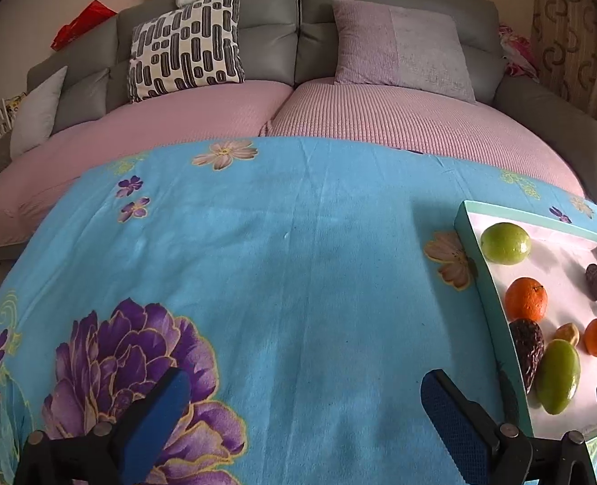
How far from the camera would you say point (471, 381) is?
a) 7.4cm
b) 14.3cm
=> b)
From where this photo was taken, how far away is point (436, 307)?
a) 18.7cm
b) 39.0cm
=> a)
How much distance separates the camera from point (179, 311)?
a) 19.0cm
b) 6.7cm
c) 9.5cm
d) 13.4cm
=> a)
Farther one, point (403, 139) or point (474, 237)?
a) point (474, 237)
b) point (403, 139)
=> b)
